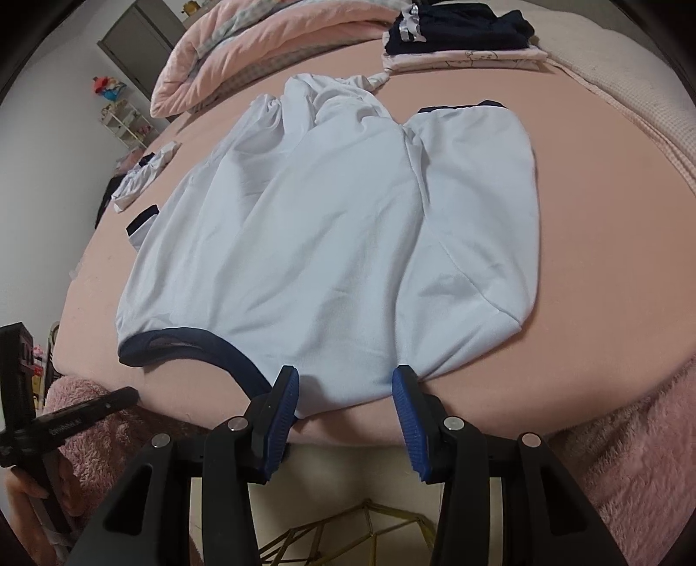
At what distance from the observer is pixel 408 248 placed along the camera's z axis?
0.426 feet

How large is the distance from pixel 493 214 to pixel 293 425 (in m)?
0.15

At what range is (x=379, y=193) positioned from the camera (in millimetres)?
141

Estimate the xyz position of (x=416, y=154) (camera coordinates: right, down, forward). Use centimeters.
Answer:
(4.2, -9.0, 14.4)

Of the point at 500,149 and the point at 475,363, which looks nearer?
the point at 475,363

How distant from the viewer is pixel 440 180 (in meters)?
0.14

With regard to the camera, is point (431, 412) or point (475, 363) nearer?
point (431, 412)

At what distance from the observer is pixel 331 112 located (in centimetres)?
20.2

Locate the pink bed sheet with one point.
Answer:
(609, 226)

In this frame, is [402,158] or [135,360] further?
[135,360]

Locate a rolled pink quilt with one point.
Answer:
(243, 56)

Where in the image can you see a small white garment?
(144, 178)

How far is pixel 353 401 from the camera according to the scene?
0.393 feet

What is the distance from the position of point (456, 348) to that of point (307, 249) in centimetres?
9.5

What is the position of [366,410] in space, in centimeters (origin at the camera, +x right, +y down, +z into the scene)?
(0.9, 5.2, 12.0)

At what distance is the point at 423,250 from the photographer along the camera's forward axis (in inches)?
5.01

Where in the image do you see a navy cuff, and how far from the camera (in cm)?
[461,106], 15.4 cm

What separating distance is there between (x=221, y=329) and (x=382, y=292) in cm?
10.3

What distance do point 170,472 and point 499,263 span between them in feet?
0.49

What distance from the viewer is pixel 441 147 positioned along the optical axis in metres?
0.15

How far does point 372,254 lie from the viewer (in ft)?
0.44
